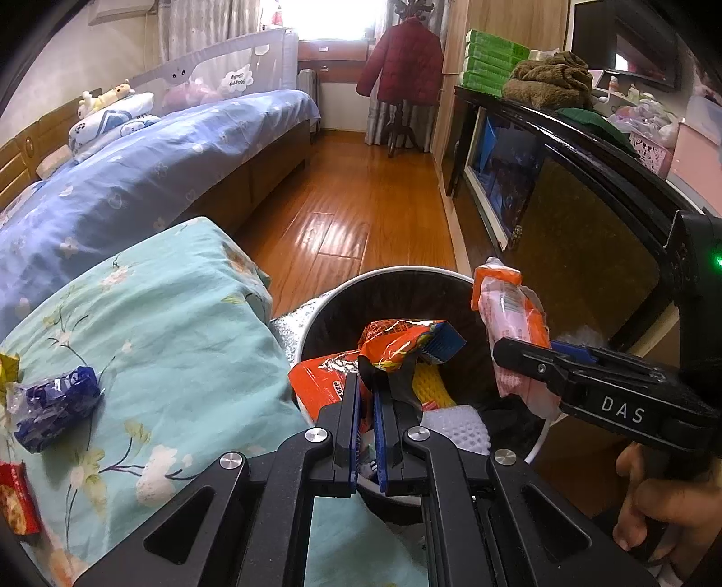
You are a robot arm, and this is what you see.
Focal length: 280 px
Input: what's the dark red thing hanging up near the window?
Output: a puffy jacket
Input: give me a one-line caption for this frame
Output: A gripper reaches toward a bin of colorful wrappers in a bedroom, with another gripper holding a wrapper at the right.
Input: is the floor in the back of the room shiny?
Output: Yes, the wooden floor is reflecting light.
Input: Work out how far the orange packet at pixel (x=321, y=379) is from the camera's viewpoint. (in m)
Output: 0.137 metres.
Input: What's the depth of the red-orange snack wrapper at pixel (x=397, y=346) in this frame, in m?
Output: 0.109 metres.
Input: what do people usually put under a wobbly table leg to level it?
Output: folded paper or cardboard
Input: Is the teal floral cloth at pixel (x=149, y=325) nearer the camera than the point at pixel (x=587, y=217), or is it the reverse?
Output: The teal floral cloth.
